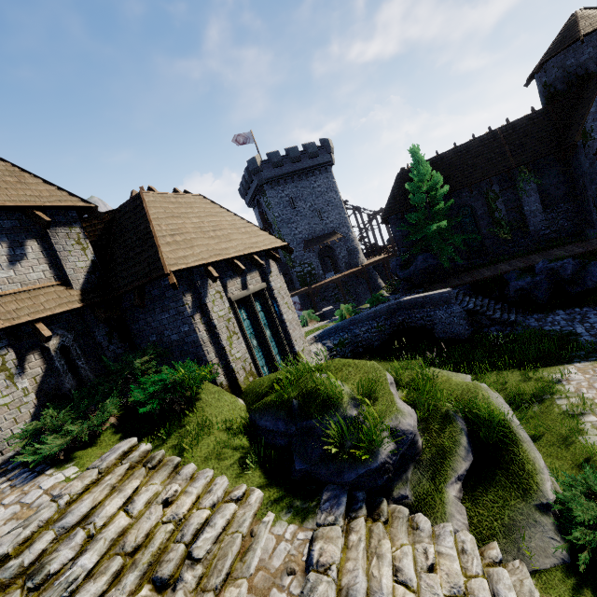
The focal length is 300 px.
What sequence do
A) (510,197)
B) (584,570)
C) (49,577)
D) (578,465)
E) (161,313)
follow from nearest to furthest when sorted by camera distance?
1. (49,577)
2. (584,570)
3. (578,465)
4. (161,313)
5. (510,197)

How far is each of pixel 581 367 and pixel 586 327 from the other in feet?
11.9

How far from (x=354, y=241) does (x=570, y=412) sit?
113 feet

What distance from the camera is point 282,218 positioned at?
1497 inches

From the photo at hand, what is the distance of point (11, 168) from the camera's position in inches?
351

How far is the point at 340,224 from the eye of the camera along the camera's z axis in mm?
40438

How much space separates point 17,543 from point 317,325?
19.3 meters

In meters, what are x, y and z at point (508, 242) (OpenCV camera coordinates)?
(15.67, -4.20, 22.23)

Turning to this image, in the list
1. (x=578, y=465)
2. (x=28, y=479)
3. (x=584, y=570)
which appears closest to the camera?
(x=584, y=570)

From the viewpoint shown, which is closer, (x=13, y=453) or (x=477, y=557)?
(x=477, y=557)

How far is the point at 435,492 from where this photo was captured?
571 cm

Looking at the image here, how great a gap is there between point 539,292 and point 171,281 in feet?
61.1

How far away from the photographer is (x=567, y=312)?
14.9 meters

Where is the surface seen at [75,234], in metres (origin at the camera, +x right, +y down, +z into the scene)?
(-6.99, -2.00, 9.34)

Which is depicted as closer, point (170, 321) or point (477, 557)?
point (477, 557)

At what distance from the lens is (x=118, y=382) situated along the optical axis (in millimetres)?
7988

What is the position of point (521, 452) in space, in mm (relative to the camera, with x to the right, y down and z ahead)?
(4441, 3069, 5934)

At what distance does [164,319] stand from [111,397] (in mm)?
2622

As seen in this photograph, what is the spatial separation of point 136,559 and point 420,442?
5.39m

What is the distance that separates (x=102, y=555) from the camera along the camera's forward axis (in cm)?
443

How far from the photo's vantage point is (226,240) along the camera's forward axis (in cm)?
1108

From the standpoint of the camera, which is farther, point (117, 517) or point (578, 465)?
point (578, 465)

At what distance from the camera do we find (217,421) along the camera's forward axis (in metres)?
7.76
